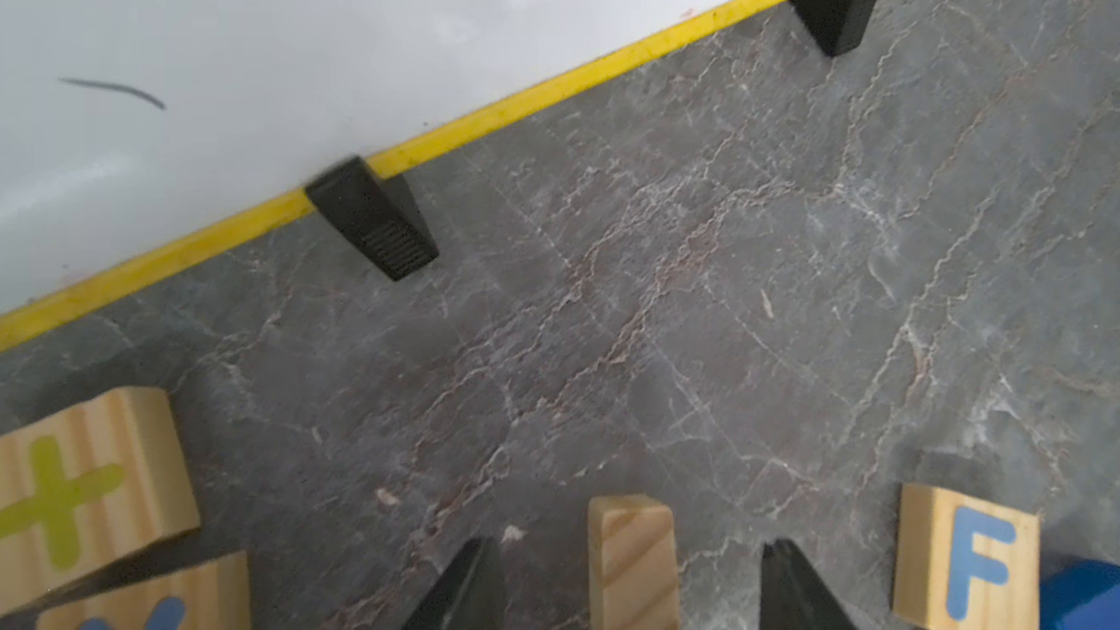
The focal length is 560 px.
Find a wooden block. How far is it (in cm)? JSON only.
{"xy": [76, 488], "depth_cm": 10.8}
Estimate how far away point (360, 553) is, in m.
0.125
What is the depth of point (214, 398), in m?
0.128
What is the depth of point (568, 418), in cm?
14.1
